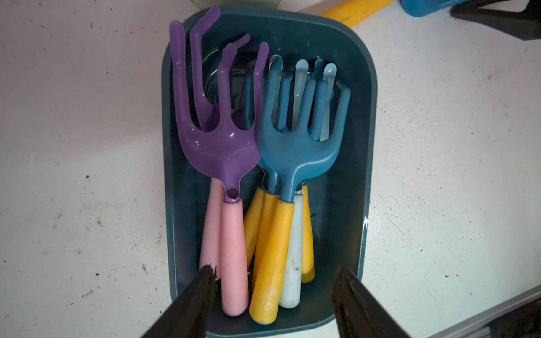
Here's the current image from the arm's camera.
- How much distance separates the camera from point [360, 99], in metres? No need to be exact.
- It's about 0.17 m away.
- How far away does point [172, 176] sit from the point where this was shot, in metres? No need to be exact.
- About 0.14 m from the camera.
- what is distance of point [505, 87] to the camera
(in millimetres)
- I'd estimate 252 mm.
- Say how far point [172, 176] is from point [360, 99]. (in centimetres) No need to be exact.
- Straight line: 16 cm.
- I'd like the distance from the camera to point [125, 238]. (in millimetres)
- It's about 207 mm away.
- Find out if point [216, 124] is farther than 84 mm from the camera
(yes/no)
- Yes.
